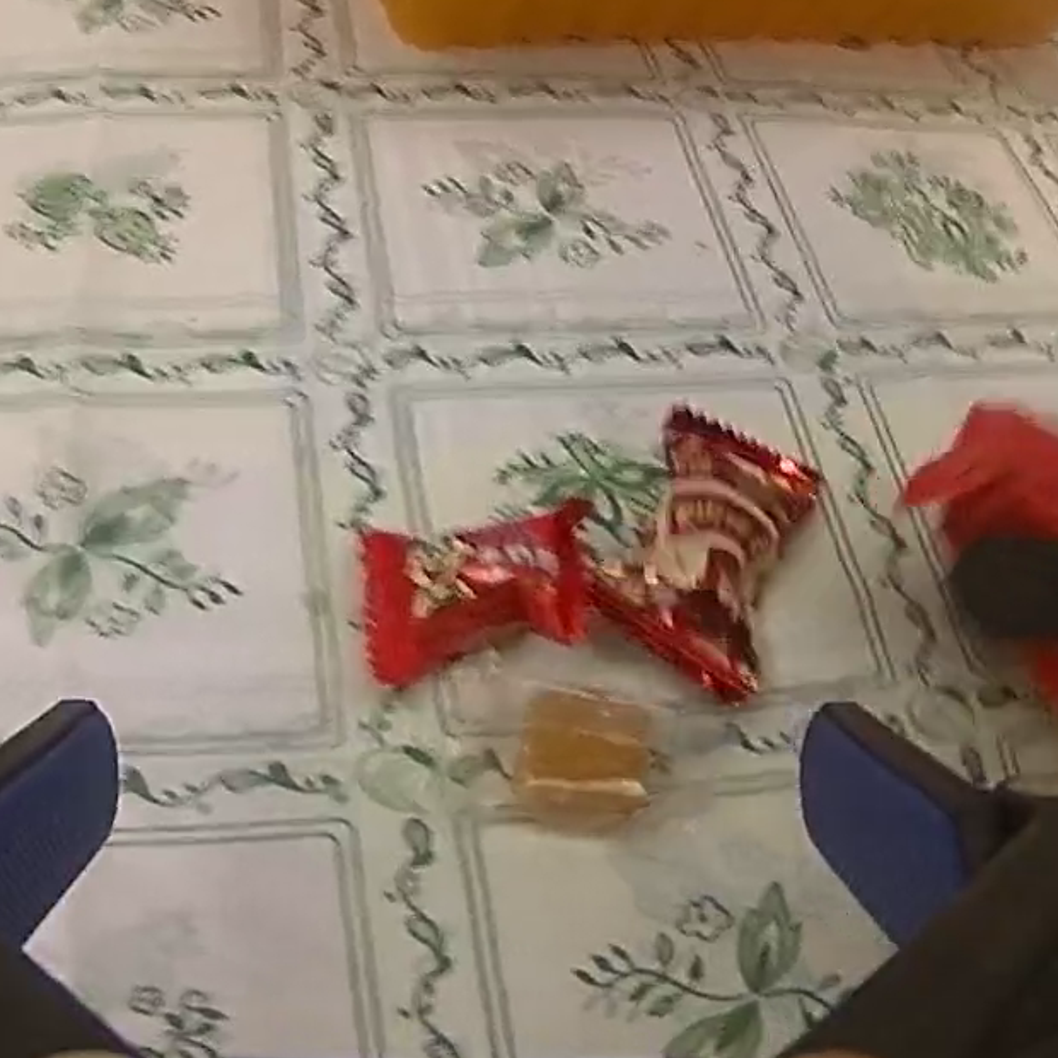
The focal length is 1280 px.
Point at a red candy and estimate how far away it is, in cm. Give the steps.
Pixel: (461, 592)
Endpoints: (364, 612), (588, 577)
Span in the image = √((588 - 364)² + (612 - 577)²) = 227 px
Physical span ≈ 3.7 cm
Distance = focal length · physical span / span in the image = 1280 · 3.7 / 227 = 20.9 cm
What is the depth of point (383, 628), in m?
0.207
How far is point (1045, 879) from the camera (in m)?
0.079
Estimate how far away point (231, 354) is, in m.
0.250
